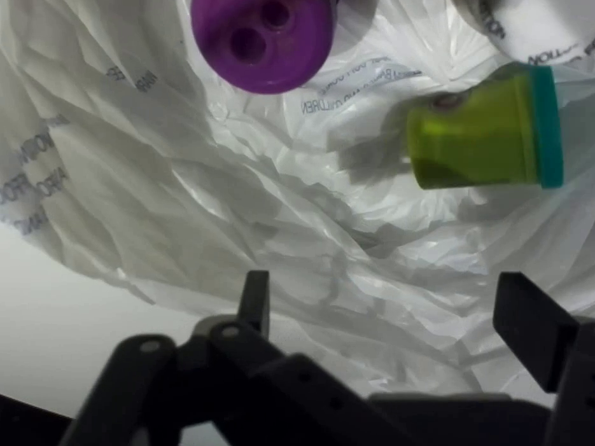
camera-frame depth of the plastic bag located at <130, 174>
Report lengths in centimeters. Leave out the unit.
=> 19.0
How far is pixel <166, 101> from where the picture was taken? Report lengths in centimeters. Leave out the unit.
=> 21.4
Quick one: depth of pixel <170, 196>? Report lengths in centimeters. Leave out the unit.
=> 20.3
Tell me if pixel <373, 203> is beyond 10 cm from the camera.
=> yes
